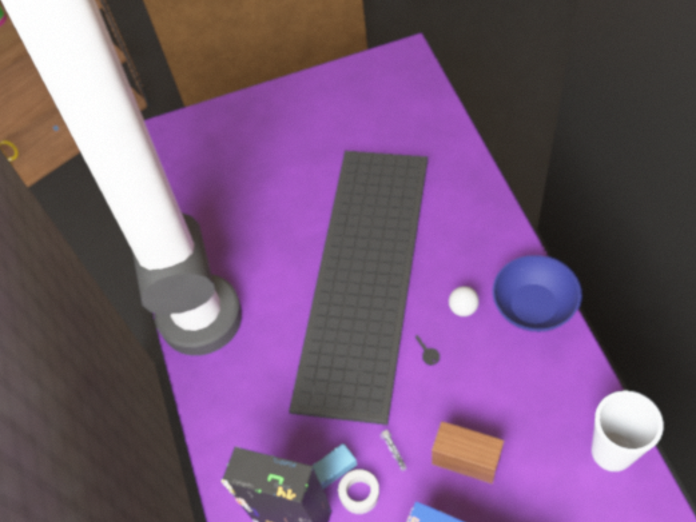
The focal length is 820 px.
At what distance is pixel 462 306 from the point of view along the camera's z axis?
3.571 feet

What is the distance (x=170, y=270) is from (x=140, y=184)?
14.8 cm

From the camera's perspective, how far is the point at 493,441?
0.959 m

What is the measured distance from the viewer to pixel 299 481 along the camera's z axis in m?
0.836

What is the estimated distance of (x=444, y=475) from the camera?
100.1cm

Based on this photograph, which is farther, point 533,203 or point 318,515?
point 533,203

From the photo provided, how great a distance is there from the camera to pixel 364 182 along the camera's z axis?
4.054 feet

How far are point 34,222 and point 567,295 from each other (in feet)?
2.835

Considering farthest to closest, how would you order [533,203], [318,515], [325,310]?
[533,203] > [325,310] > [318,515]

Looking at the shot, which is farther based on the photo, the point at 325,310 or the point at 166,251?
the point at 325,310

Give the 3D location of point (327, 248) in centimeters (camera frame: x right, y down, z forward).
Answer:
(-2.8, -1.7, 118.2)

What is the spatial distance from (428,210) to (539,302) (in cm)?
22.1

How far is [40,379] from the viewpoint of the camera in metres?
1.107

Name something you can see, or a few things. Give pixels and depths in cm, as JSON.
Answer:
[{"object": "block", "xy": [334, 466], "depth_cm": 100.0}, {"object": "keyboard", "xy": [361, 290], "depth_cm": 113.9}]

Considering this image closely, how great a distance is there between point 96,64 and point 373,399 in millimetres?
538

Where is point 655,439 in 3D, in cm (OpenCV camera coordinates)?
(34.4, 20.0, 89.7)

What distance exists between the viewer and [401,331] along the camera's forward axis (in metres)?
1.101

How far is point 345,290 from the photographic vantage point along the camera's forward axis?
1138 millimetres
